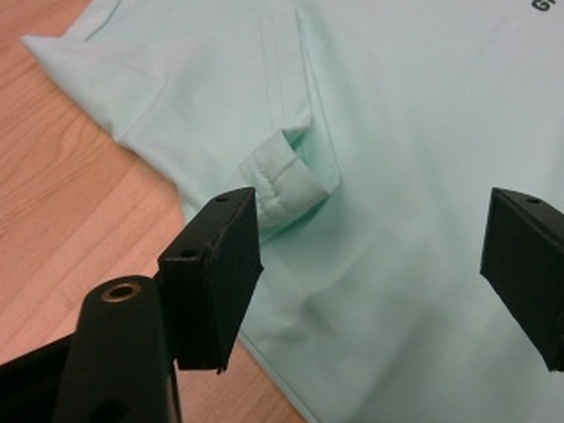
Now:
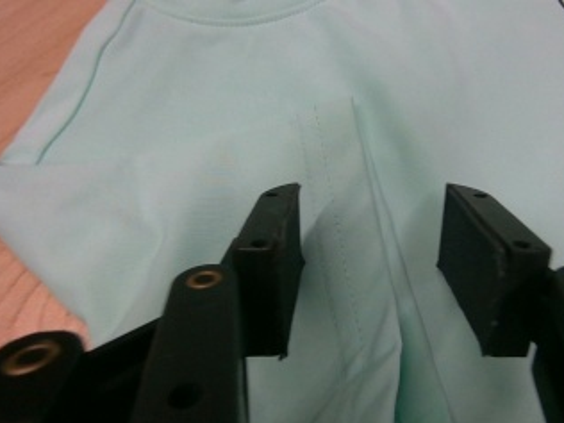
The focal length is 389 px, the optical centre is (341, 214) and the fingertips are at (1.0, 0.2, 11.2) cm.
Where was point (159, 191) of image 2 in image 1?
[166, 63]
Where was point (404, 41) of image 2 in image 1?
out of view
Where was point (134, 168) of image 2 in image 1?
[148, 48]
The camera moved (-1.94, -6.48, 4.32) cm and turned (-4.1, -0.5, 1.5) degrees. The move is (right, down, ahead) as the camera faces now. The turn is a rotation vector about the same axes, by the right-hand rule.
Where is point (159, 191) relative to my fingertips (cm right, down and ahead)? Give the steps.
Same point in image 1: (166, 63)
Lens distortion: small
Without the rotation = (166, 63) rotated by (4.1, 0.5, -1.5) degrees = (160, 35)
Parallax in y = 35 - 191 = -156 px
Pixels from centre = 35 - 214 = -179 px
Depth = (focal length · move down - pixels from centre · move ahead) / parallax = (389 · (-6.48) - (-179) · 4.32) / (-156) = (-2520.72 - (-773.28)) / (-156) = -1747.44 / (-156) = 11.2 cm
Right of the camera = (x - centre x) · depth / focal length = (159 - 341) · 11.2 / 389 = -5.2 cm
Down from the camera = (y - centre y) · depth / focal length = (191 - 214) · 11.2 / 389 = -0.7 cm
Offset = (right, down, depth) - fingertips = (-5.2, -0.7, 11.2) - (1.0, 0.2, 11.2) = (-6.2, -0.9, 0.0) cm
Between the fingers? no
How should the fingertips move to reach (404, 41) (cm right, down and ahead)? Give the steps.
Same point in image 1: out of view, so can't triangulate
Estimated depth ≈ 14.1 cm
Right of the camera = (x - centre x) · depth / focal length = (404 - 341) · 14.1 / 389 = 2.3 cm
Down from the camera = (y - centre y) · depth / focal length = (41 - 214) · 14.1 / 389 = -6.3 cm
Offset = (right, down, depth) - fingertips = (2.3, -6.3, 14.1) - (1.0, 0.2, 11.2) = (1.3, -6.5, 2.9) cm
Between the fingers? no
